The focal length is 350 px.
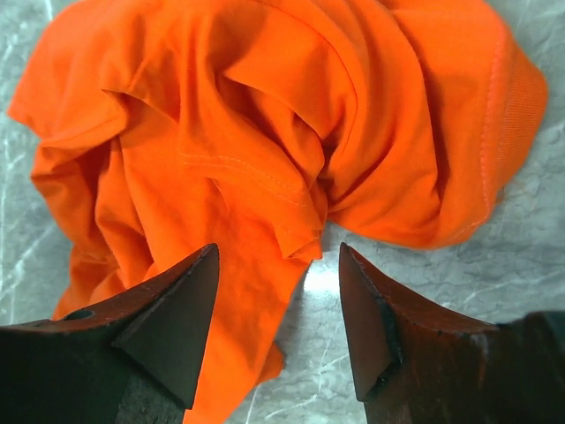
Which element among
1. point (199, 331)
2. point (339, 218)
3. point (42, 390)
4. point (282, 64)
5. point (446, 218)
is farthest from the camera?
point (339, 218)

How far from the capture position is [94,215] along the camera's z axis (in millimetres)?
225

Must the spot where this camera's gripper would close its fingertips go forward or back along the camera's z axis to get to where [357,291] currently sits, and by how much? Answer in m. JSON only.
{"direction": "back", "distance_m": 0.042}

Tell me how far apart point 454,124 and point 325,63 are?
6.6 cm

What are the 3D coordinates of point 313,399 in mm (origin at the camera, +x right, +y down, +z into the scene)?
(16, 126, 229)

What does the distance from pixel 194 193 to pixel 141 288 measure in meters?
0.12

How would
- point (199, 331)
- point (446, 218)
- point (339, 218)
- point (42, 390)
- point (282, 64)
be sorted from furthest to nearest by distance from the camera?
point (339, 218)
point (446, 218)
point (282, 64)
point (199, 331)
point (42, 390)

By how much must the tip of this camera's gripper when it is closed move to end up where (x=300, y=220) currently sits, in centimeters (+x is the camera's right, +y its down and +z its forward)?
(1.1, -1.3, 3.3)

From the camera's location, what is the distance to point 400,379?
0.217 ft

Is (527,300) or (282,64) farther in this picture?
(527,300)

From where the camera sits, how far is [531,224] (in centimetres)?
17.4

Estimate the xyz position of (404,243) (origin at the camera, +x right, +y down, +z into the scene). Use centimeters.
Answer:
(6.1, 1.8, 18.4)

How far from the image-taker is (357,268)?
0.372ft

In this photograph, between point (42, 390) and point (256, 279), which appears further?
point (256, 279)

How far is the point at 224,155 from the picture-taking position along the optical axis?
17.4 cm

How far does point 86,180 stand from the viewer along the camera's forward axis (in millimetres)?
222

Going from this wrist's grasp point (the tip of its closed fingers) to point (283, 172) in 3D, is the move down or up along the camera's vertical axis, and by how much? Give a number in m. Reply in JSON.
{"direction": "up", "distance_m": 0.037}

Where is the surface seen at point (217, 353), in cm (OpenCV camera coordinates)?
(-4.1, 8.2, 19.8)

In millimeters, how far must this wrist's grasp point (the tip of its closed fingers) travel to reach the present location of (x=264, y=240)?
65

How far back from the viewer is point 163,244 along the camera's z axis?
0.20 m

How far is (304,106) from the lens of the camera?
0.15 meters

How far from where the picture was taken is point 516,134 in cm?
15.6

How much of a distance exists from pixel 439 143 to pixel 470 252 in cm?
6.2

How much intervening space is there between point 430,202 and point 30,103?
0.31 meters

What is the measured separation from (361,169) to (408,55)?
0.06 meters

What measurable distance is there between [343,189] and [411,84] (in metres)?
0.06

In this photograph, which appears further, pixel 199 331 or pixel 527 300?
pixel 527 300
